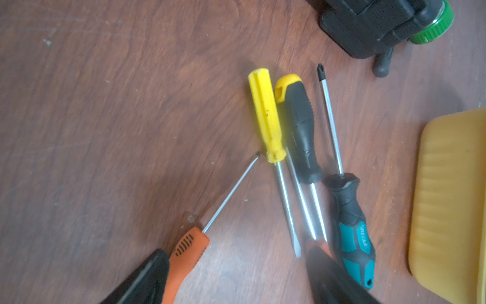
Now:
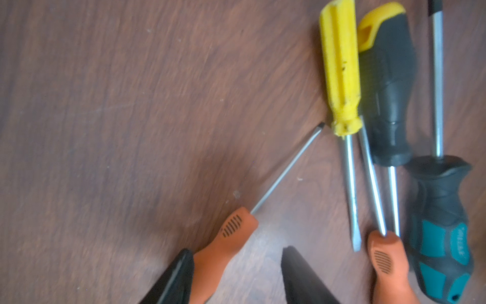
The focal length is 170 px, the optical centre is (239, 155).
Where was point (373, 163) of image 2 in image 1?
[299, 182]
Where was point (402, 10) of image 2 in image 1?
[299, 79]
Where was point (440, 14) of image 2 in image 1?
[325, 80]
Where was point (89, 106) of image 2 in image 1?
[39, 146]
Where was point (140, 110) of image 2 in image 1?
[96, 148]
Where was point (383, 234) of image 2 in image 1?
[315, 239]
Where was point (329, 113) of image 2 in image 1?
[263, 145]
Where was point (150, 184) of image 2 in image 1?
[103, 218]
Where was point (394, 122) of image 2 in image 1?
[307, 151]
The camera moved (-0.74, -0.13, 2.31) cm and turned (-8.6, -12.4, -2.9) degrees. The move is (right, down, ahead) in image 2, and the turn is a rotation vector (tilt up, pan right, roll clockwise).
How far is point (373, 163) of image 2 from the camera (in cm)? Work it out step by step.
Same point in image 1: (299, 182)
Lens distortion: small
With the camera's turn undone = (299, 182) rotated by (8.6, 12.4, 2.9) degrees = (342, 162)
Shift in x = 342 - 373 = -31 px
Pixels from centre = 342 - 239 = 103 px
Depth = (focal length × move right - pixels from centre × move ahead) / shift = (170 × (-0.74) - 103 × 2.31) / (-31) = (-125.8 - 237.93) / (-31) = -363.73 / (-31) = 11.7 cm
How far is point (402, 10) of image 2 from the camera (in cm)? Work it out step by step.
Same point in image 1: (299, 79)
Lens distortion: small, but non-square pixels can throw off triangulation
Depth ≈ 8.9 cm
